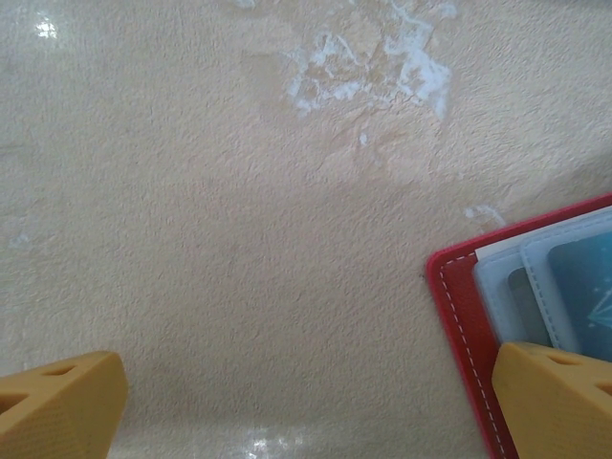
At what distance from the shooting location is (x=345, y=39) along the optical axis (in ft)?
0.319

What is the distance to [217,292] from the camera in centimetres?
9.9

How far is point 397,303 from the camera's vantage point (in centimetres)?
9.7

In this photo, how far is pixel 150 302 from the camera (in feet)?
0.325

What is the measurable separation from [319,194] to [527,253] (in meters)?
0.052

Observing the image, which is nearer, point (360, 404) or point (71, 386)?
point (71, 386)

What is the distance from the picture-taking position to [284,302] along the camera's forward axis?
9.8cm

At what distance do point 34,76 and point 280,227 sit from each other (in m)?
0.078

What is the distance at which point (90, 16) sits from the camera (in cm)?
9.9

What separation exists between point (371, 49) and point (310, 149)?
31mm

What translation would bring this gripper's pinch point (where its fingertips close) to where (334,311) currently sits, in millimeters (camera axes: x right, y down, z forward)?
(8, -12, 4)

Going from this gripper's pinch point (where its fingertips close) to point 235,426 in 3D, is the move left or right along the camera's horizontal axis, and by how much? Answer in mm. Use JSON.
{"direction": "left", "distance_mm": 19}

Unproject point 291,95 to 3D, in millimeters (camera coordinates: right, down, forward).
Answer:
(-3, -35, 98)

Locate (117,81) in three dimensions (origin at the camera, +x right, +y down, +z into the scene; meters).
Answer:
(-0.050, -0.039, 0.099)

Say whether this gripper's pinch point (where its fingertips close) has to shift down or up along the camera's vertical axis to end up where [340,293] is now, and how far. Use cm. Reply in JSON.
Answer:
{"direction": "up", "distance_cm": 1.7}

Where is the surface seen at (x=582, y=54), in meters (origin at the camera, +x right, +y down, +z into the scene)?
(0.073, -0.045, 0.096)

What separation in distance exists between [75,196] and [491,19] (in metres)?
0.120

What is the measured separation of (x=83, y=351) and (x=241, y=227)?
0.179 ft

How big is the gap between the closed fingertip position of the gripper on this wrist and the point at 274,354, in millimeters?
9

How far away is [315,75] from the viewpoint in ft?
0.320

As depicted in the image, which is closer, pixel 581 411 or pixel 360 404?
pixel 581 411

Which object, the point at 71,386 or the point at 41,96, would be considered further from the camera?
the point at 41,96

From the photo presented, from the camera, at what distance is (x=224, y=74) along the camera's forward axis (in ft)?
0.322

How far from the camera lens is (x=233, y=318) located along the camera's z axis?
0.323 feet

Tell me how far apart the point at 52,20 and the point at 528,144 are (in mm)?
131
